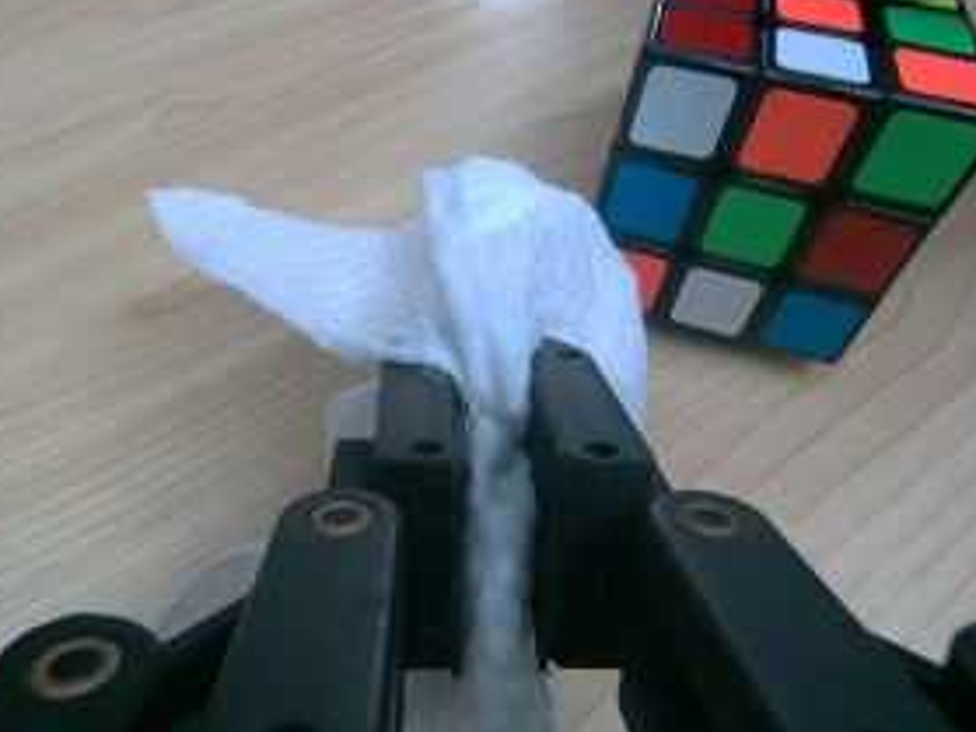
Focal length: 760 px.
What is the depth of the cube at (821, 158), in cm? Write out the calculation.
Physical span: about 5.5 cm
Endpoints: (627, 104), (957, 196)
Span in the image = sqrt((957 - 627)^2 + (196 - 104)^2) = 343 px
Depth = focal length * physical span / span in the image = 760 * 5.5 / 343 = 12.2 cm
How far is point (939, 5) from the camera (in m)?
0.136
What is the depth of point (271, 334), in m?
0.164
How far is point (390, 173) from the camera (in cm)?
19.4
